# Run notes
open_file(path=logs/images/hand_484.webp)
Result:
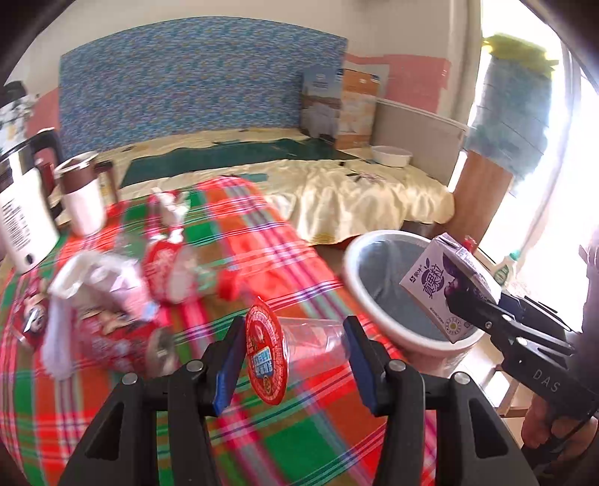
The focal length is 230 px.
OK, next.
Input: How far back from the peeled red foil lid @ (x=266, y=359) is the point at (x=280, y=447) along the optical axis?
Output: The distance from the camera to the point at (x=280, y=447) exceeds that to the peeled red foil lid @ (x=266, y=359) by 3.7 centimeters.
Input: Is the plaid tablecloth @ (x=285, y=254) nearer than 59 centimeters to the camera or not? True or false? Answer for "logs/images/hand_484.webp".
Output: True.
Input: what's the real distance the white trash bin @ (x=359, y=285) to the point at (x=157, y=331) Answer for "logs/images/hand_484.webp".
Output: The point at (x=157, y=331) lies at a distance from the white trash bin @ (x=359, y=285) of about 22.1 centimeters.
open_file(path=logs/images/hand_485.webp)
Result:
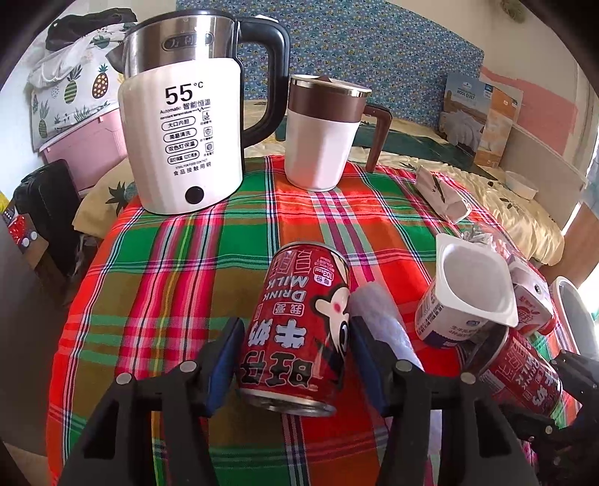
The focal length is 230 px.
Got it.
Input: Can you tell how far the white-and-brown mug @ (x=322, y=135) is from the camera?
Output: Looking through the camera, the white-and-brown mug @ (x=322, y=135) is about 21.3 centimeters away.
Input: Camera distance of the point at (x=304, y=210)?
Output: The camera is separated from the point at (x=304, y=210) by 23.6 centimeters.
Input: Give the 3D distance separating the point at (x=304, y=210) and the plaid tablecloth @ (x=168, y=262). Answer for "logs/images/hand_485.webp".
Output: From the point at (x=304, y=210) to the plaid tablecloth @ (x=168, y=262) it is 14.2 centimeters.
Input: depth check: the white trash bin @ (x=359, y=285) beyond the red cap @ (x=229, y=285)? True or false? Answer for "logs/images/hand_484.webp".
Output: True.
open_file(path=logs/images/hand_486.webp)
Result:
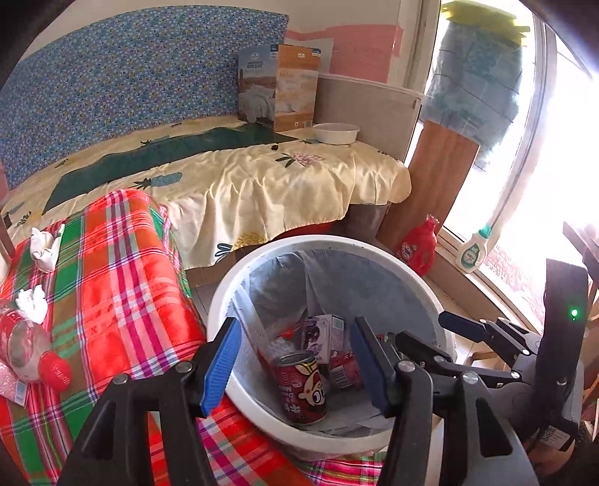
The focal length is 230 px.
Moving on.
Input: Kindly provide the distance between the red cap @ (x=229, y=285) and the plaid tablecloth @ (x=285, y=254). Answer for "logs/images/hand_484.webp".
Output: Going straight from the red cap @ (x=229, y=285) to the plaid tablecloth @ (x=285, y=254) covers 11.0 centimeters.
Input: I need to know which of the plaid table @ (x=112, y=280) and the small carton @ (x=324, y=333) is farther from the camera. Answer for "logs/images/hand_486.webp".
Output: Between the plaid table @ (x=112, y=280) and the small carton @ (x=324, y=333), the one lying at greater depth is the small carton.
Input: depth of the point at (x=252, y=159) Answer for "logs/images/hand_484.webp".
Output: The camera's distance to the point at (x=252, y=159) comes out to 88.5 centimeters.
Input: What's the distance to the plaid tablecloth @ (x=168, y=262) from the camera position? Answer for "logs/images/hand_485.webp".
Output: The z-distance from the camera to the plaid tablecloth @ (x=168, y=262) is 17.3 centimeters.
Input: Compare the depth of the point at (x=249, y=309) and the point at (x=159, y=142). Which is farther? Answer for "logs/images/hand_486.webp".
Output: Ranking the point at (x=249, y=309) and the point at (x=159, y=142) by depth, the farther comes out as the point at (x=159, y=142).
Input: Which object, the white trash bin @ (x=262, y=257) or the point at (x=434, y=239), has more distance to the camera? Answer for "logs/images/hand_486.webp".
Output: Given the white trash bin @ (x=262, y=257) and the point at (x=434, y=239), the farther one from the lens is the point at (x=434, y=239).
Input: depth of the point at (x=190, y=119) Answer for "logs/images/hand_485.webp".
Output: In camera coordinates, the point at (x=190, y=119) has a depth of 16.2 centimeters.
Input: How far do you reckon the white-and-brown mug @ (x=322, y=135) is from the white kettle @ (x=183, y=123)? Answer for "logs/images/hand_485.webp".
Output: Straight-line distance, the white-and-brown mug @ (x=322, y=135) to the white kettle @ (x=183, y=123): 13.8 centimeters.
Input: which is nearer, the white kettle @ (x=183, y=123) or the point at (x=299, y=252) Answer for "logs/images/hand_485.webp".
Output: In the depth comparison of the white kettle @ (x=183, y=123) and the point at (x=299, y=252), the closer one is the point at (x=299, y=252).
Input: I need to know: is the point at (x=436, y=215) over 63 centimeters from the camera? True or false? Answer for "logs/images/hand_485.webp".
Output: False.
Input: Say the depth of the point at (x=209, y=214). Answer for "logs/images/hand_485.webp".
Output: The scene depth at the point at (x=209, y=214) is 21.7 centimeters.
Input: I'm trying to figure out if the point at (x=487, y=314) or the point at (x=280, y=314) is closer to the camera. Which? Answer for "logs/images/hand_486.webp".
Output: Between the point at (x=487, y=314) and the point at (x=280, y=314), the one that comes first in depth is the point at (x=280, y=314).
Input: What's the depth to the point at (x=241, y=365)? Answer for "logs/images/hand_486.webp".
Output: The camera is separated from the point at (x=241, y=365) by 20.6 centimeters.
